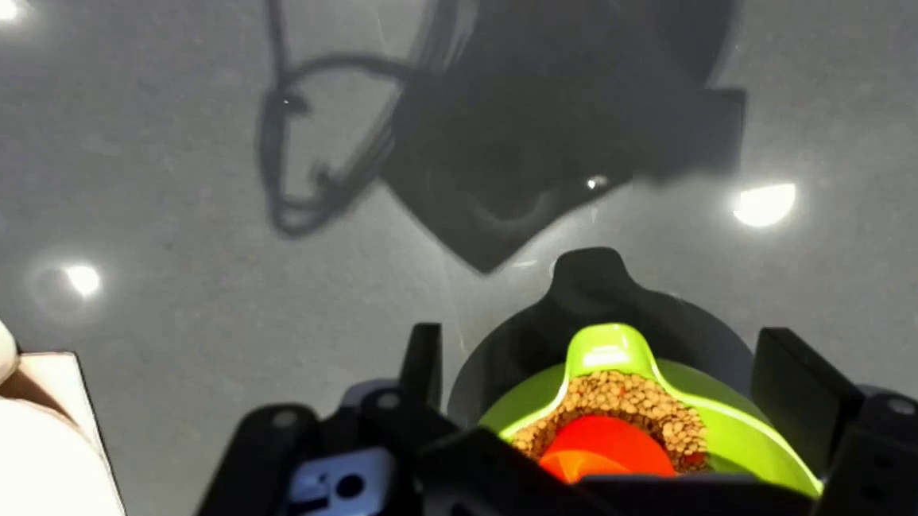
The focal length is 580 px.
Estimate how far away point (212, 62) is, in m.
0.292
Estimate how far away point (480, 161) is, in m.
0.304
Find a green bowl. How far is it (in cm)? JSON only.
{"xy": [735, 438], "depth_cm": 31.6}
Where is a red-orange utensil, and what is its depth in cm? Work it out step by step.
Location: (616, 440)
Opposite edges: (544, 451), (659, 443)
Size in pixels = √((659 − 544)² + (451 − 443)²) = 115 px
True size ≈ 6.2 cm
Distance from the camera = focal length × true size / size in pixels = 580 × 6.2 / 115 = 31.3 cm
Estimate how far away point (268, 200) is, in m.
0.315
